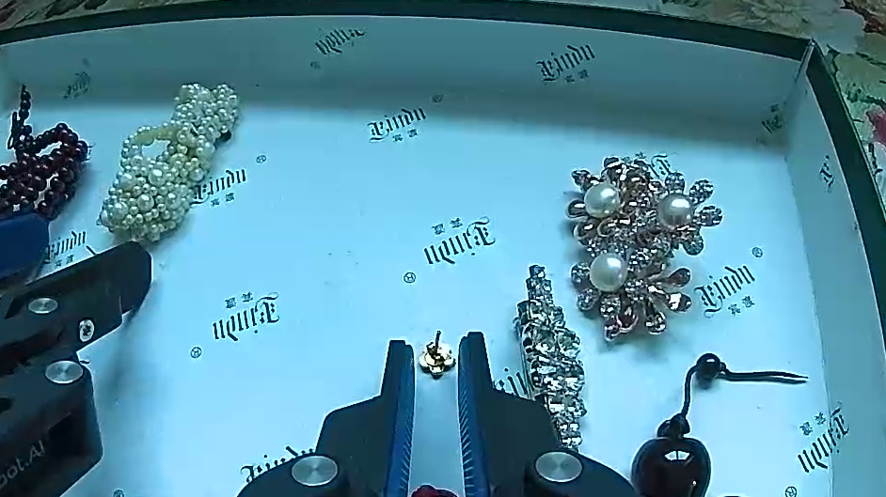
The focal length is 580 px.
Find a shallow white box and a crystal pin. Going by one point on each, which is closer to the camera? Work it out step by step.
Shallow white box: pixel (807, 170), depth ≈ 14.4 cm
Crystal pin: pixel (553, 358), depth ≈ 12.3 cm
Comparison: 12.3 < 14.4
Closer to the camera: crystal pin
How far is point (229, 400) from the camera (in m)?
0.130
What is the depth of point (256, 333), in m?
0.141
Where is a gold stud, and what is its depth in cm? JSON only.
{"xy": [434, 358], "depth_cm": 13.4}
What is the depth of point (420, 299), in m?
0.144
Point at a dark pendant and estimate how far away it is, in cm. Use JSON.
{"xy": [672, 465], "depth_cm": 10.0}
